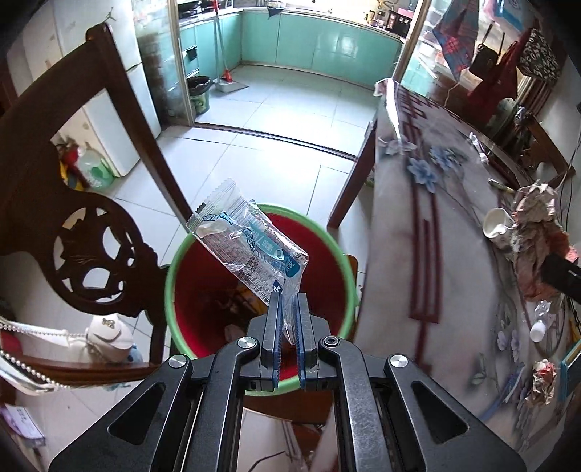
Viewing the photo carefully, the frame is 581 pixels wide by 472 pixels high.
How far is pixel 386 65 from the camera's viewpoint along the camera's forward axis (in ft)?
5.36

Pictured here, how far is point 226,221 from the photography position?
142 mm

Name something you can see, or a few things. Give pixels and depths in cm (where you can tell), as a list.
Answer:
- clear plastic wrapper (251,247)
- red bin (192,290): 30.3 cm

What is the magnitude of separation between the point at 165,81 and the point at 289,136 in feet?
3.18

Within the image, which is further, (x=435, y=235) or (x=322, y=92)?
(x=322, y=92)

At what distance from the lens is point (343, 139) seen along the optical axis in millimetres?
1420

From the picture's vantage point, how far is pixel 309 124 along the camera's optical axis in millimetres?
1461

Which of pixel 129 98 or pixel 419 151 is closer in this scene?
pixel 129 98

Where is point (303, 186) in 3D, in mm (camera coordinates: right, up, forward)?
(88, 280, 1184)

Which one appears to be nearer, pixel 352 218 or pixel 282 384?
pixel 282 384

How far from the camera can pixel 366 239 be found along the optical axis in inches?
41.79

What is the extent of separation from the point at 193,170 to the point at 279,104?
0.92m

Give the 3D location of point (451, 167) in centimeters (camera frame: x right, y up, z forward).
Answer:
(28.6, 12.3, 29.6)

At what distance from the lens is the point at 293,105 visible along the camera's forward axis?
1582mm

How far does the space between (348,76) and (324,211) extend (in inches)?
73.48

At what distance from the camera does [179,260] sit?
0.27 meters

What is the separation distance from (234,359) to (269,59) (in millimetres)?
2763

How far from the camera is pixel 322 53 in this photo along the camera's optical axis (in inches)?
67.97
